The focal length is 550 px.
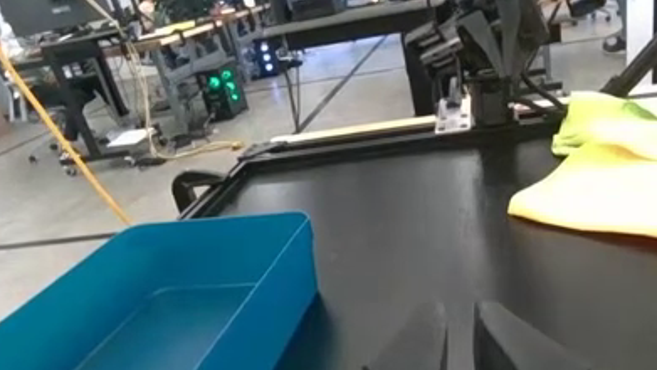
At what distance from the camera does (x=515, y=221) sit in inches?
19.62

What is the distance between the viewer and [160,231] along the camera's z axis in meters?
0.512

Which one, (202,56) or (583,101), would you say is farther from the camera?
(202,56)

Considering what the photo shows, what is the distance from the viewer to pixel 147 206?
3.442m

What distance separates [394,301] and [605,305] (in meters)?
0.160

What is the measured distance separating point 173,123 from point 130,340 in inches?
178.24

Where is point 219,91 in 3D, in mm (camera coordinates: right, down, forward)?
(-950, -822, 5148)

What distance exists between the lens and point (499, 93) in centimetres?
71.3

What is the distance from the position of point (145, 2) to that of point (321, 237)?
15.010 feet

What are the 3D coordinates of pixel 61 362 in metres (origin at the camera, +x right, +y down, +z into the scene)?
(-0.203, 0.137, 0.438)

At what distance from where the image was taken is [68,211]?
3.664 metres

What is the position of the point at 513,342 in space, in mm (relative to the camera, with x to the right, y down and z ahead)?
(28, 24, 79)

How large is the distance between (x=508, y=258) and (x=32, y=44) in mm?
4500

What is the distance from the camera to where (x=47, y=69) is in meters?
4.378

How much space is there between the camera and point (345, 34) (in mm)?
1438

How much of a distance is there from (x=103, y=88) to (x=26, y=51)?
1.858 ft

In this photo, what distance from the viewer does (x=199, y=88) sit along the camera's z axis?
5.073 m

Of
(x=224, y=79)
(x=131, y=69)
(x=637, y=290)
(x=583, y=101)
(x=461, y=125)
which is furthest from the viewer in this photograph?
(x=224, y=79)

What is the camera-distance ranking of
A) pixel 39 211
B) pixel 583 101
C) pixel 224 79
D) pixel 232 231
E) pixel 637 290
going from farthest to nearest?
pixel 224 79
pixel 39 211
pixel 583 101
pixel 232 231
pixel 637 290

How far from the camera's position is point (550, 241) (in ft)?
1.478

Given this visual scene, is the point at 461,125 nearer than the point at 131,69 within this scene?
Yes

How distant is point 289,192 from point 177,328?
0.281 meters

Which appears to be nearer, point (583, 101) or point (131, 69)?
point (583, 101)
